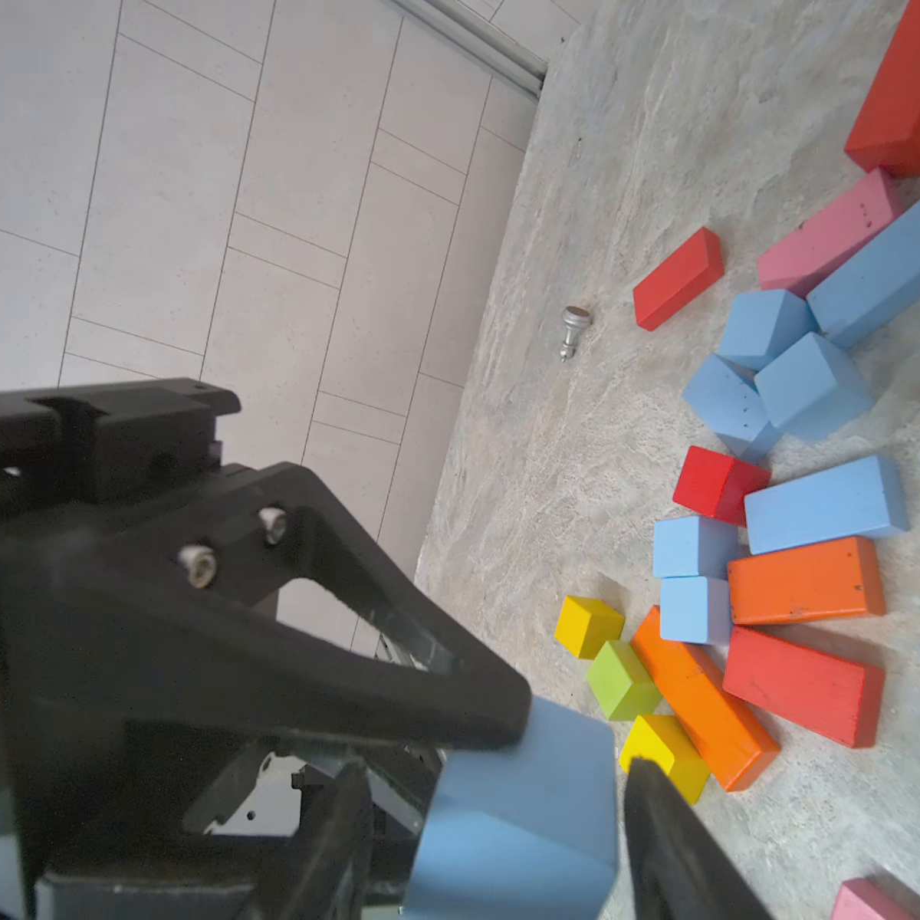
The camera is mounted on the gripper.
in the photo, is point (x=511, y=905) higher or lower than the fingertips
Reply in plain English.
Point (x=511, y=905) is lower in the photo.
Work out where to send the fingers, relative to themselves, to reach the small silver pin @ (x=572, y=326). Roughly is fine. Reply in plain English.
I'd say 6 cm right, 1 cm up and 39 cm forward.
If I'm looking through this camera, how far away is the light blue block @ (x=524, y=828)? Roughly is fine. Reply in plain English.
8 cm, roughly.
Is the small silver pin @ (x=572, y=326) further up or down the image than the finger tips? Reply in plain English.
In the image, the small silver pin @ (x=572, y=326) appears further up.
